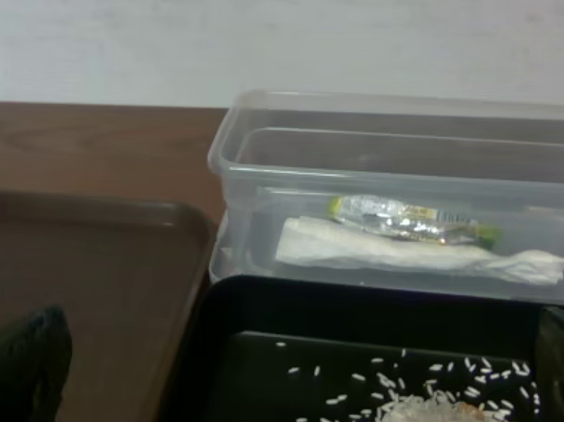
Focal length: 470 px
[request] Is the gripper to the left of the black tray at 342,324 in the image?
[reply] Yes.
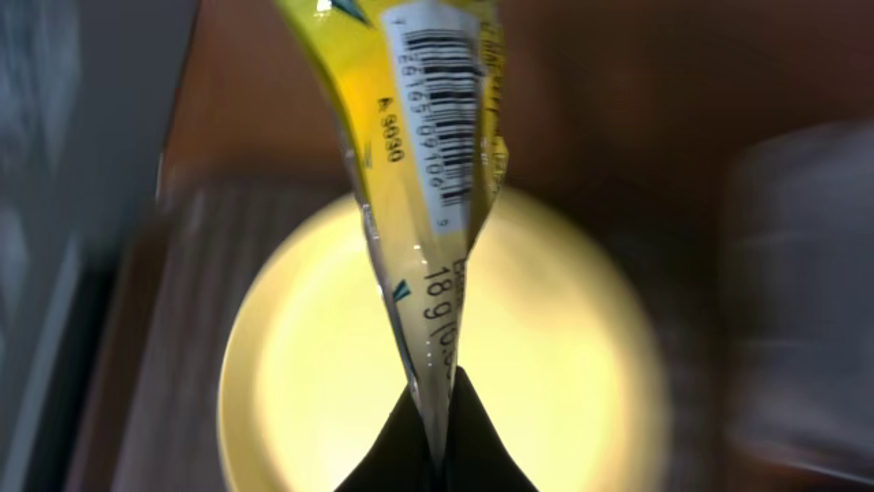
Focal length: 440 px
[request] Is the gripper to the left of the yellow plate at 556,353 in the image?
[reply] Yes.
